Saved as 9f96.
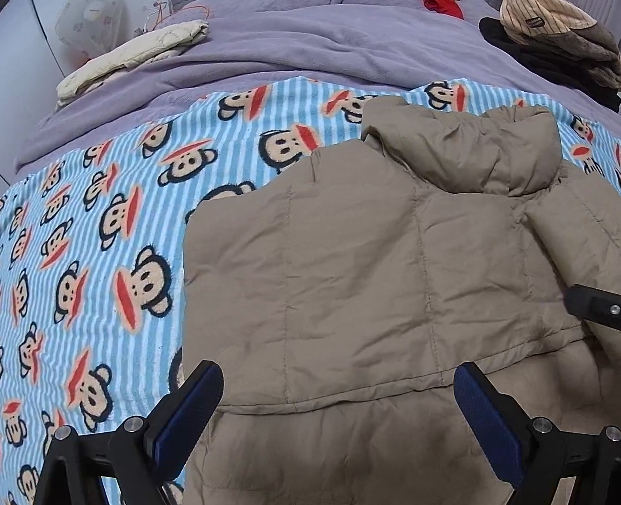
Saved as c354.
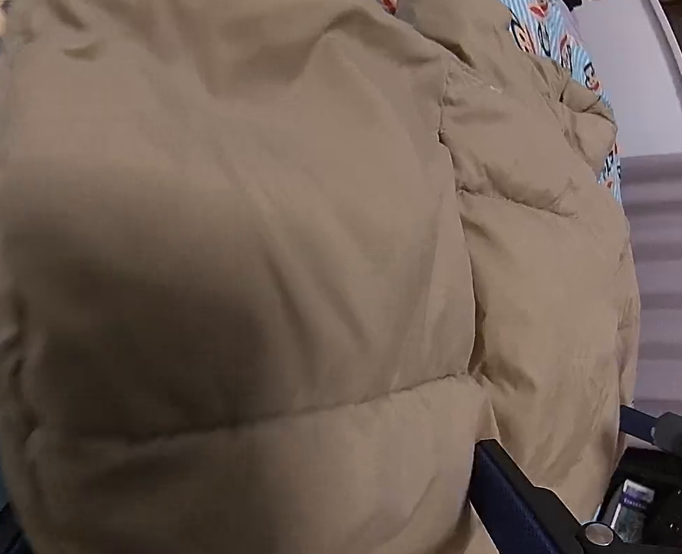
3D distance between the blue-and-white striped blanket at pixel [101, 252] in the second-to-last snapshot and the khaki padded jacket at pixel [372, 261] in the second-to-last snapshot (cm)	30.6
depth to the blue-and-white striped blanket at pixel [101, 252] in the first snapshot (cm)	28.0
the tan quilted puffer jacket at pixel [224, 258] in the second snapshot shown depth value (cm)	5.2
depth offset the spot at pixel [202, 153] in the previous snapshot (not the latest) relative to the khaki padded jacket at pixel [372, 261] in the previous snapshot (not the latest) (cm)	12.8
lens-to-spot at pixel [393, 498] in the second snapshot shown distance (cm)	7.0
